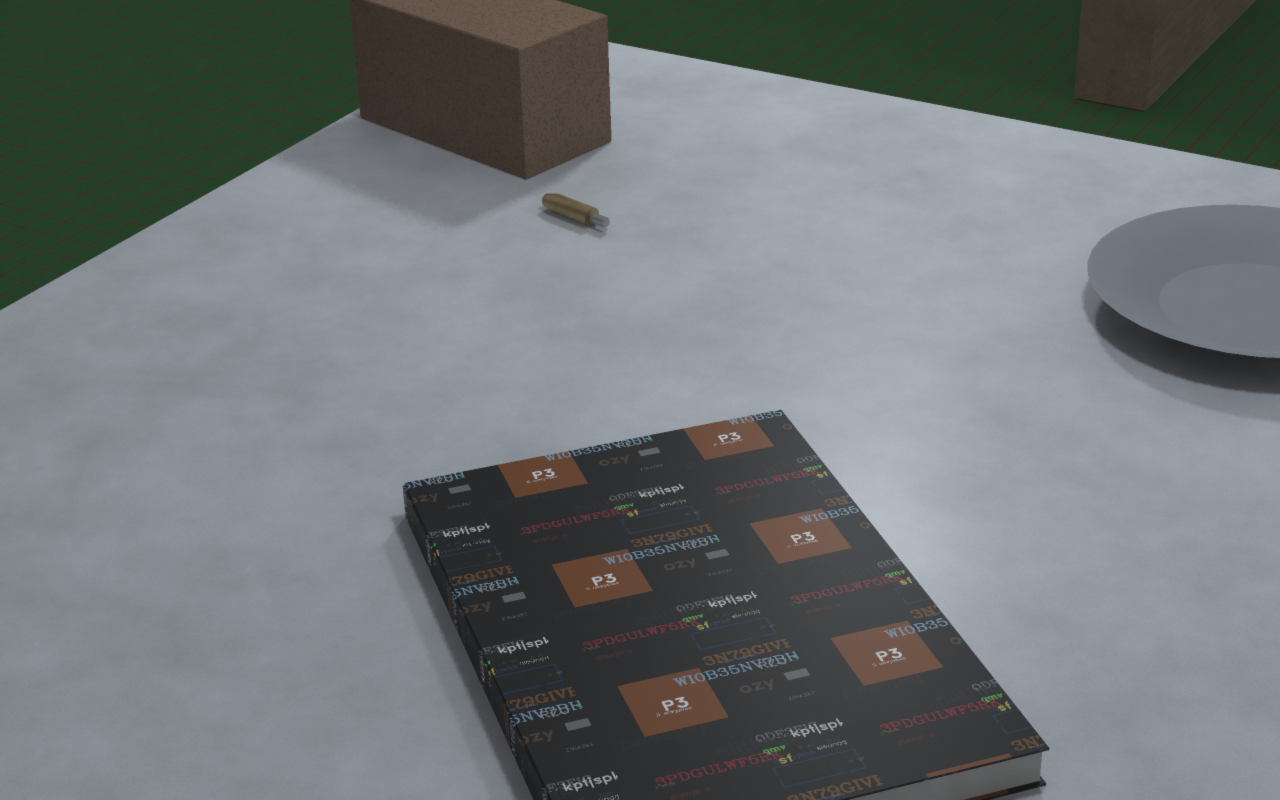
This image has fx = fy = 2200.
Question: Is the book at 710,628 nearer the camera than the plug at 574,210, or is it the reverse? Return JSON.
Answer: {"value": "book"}

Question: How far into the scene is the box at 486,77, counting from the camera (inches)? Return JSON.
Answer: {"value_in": 47.0}

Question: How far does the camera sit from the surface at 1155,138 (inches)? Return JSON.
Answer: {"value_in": 119.1}

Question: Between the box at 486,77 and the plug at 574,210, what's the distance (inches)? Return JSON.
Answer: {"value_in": 4.0}

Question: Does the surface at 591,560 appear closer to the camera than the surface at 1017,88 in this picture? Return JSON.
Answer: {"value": true}

